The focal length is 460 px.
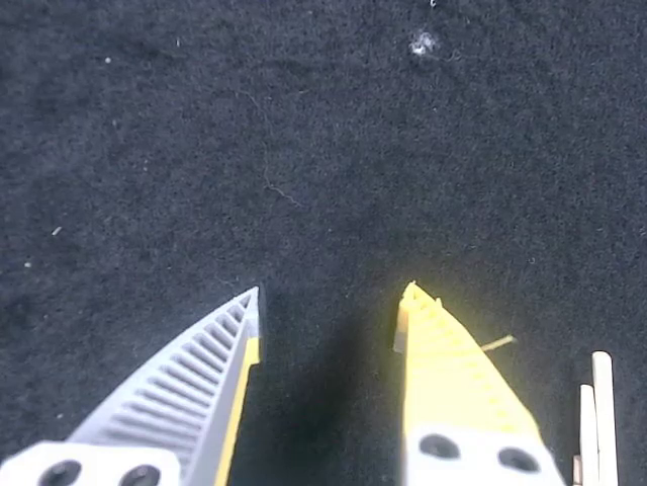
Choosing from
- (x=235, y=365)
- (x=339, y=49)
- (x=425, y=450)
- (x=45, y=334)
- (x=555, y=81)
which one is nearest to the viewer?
(x=425, y=450)

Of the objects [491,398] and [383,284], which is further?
[383,284]

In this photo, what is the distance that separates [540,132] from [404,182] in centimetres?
6.0

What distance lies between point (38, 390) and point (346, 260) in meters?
0.096

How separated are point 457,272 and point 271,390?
0.253ft

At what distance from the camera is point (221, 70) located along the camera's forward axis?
0.136 meters

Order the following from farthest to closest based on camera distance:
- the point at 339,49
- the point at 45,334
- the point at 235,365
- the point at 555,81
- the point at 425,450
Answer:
the point at 555,81 → the point at 339,49 → the point at 45,334 → the point at 235,365 → the point at 425,450

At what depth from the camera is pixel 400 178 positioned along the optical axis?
157 mm

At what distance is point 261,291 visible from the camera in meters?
0.144

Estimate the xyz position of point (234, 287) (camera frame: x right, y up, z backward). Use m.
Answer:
(-0.027, -0.013, -0.141)

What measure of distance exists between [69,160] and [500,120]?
5.61 inches

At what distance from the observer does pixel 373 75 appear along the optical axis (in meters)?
0.151

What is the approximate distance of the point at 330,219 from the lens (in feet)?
0.490

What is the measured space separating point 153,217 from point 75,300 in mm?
31

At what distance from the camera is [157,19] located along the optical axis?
0.130 metres

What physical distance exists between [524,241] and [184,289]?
0.407ft

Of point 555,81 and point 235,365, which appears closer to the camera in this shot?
point 235,365

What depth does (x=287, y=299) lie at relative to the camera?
146mm

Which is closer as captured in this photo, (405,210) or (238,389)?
(238,389)

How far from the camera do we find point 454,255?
0.540ft

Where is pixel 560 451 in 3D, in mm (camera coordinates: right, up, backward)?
(96, -83, -183)

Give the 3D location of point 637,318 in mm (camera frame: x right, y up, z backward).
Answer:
(132, -31, -192)

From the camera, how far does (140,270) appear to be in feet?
0.434
